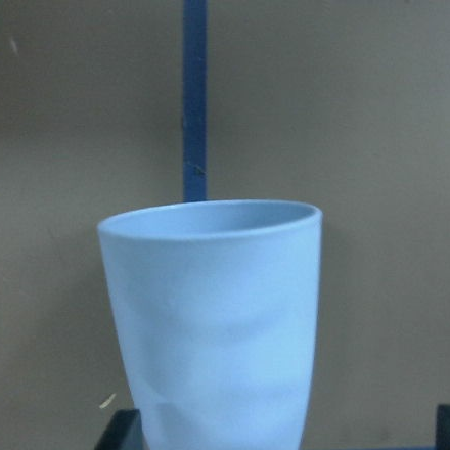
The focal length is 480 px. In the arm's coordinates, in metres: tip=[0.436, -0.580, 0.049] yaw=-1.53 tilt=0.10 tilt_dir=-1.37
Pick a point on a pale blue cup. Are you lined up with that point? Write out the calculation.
Pale blue cup: pixel (213, 280)
Going straight down, the gripper lands at: (281, 405)
Gap right in the image ≈ -0.023 m
Gap up in the image ≈ 0.047 m
Image right, in the arm's axes = (cos(yaw), sin(yaw)) = (cos(-1.53), sin(-1.53)) = (0.041, -0.999)
Image up, in the arm's axes = (-sin(yaw), cos(yaw)) = (0.999, 0.041)
Move = gap right × image right + gap up × image up = -0.023 × (0.041, -0.999) + 0.047 × (0.999, 0.041) = (0.046, 0.025) m
New position = tip + move = (0.436, -0.580) + (0.046, 0.025) = (0.482, -0.555) m
Distance to move = √(0.046² + 0.025²) = 0.052 m
Lined up (within 0.02 m)? 0.052 ≥ 0.02, so no
